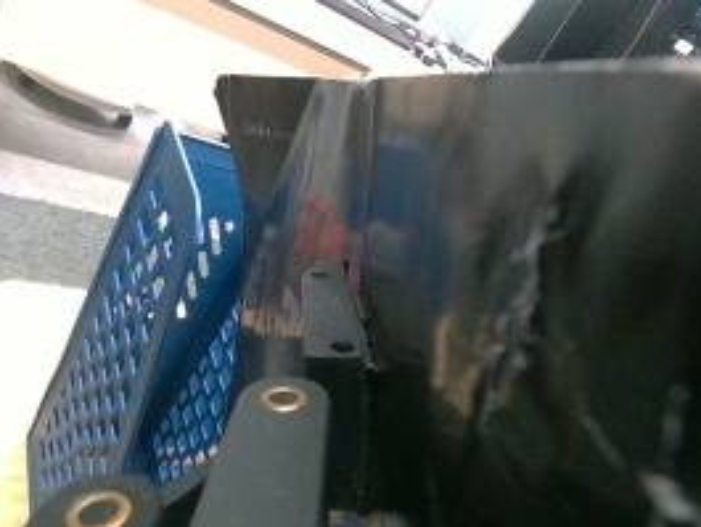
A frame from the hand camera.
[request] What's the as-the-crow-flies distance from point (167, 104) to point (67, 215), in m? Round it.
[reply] ~0.43 metres
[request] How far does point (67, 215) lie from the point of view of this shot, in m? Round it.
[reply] The camera is 1.58 metres from point (67, 215).
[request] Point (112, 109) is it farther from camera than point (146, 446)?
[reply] Yes
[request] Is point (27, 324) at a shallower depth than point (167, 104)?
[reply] Yes
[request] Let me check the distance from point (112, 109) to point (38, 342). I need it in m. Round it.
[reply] That's roughly 1.81 metres.
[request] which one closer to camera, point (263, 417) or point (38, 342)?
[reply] Looks like point (263, 417).
